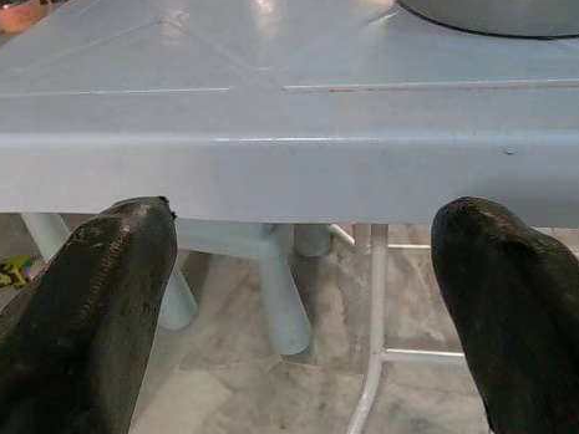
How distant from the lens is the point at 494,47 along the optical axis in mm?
221

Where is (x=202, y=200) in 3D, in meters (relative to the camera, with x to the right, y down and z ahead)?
(-0.036, -0.007, 0.207)

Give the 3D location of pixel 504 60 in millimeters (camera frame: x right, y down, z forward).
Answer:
(89, -65, 212)

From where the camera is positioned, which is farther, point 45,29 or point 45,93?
point 45,29

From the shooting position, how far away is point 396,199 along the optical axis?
0.190 meters

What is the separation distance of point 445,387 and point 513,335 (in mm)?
930

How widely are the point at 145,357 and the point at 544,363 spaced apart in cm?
6.1

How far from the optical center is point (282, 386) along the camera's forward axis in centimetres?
95.4

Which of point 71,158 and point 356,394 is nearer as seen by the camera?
point 71,158

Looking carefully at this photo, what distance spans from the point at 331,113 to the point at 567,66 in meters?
0.095

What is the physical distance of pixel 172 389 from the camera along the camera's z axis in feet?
3.173

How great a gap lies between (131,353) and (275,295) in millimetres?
811

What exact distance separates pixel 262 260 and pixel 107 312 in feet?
2.539

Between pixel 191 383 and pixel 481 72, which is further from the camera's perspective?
pixel 191 383

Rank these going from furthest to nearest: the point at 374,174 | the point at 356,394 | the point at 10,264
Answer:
the point at 10,264 > the point at 356,394 > the point at 374,174

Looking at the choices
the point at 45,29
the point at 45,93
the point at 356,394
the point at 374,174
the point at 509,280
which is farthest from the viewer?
the point at 356,394

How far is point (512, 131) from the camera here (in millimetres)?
172

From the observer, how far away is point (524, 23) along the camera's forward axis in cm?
21.1

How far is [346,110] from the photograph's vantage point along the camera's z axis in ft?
0.641

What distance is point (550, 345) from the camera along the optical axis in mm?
65

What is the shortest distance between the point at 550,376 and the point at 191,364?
999 millimetres

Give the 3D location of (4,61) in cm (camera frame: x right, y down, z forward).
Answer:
(-16.6, -9.0, 28.7)

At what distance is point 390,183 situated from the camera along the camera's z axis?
18.7 cm
